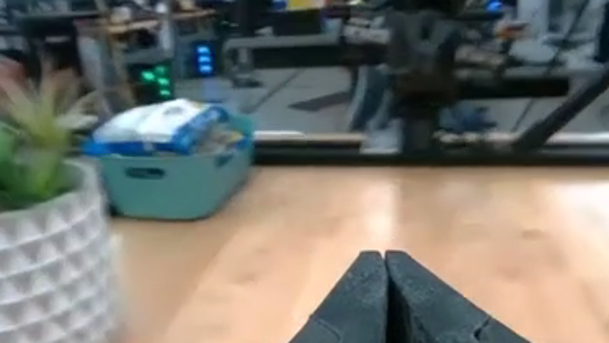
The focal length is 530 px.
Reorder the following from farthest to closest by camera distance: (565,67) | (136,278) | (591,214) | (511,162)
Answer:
(565,67) → (511,162) → (591,214) → (136,278)

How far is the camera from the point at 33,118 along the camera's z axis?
379mm

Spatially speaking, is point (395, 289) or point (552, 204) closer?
point (395, 289)

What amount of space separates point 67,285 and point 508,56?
469 mm

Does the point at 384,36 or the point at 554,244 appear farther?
the point at 384,36

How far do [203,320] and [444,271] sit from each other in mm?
211

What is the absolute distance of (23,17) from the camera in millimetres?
4037

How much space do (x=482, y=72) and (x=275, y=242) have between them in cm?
28.7

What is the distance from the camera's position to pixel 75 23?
4.309m

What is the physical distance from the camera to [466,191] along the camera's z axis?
63.7 centimetres

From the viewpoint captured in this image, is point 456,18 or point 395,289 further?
point 456,18

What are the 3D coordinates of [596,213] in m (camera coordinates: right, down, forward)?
(0.320, 0.045, 0.557)

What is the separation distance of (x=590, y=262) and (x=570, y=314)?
0.093m

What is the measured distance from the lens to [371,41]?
0.573 metres

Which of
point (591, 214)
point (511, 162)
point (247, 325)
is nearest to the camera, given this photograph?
point (247, 325)

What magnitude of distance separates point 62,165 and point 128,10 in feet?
16.083

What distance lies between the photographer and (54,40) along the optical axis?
421.0cm

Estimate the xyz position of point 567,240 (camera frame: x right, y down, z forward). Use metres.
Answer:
(0.259, 0.068, 0.503)

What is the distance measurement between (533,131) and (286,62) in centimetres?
59.3

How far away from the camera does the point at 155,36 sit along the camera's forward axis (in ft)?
16.241

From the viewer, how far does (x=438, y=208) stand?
1.963 feet

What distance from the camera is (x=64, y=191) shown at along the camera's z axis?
362mm

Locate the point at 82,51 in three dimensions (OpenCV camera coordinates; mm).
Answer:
(-1882, -1018, 4650)
